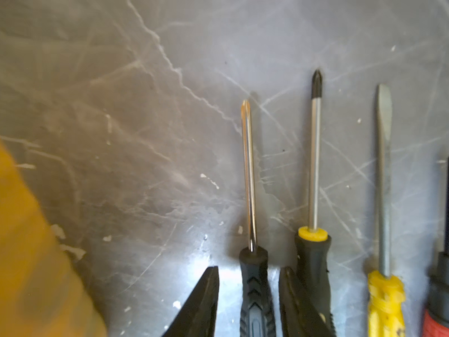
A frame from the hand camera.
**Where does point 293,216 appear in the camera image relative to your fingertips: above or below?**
Above.

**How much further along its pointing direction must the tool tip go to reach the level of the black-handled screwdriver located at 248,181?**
About 2.7 centimeters.

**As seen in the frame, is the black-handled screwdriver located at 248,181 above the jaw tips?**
Yes.

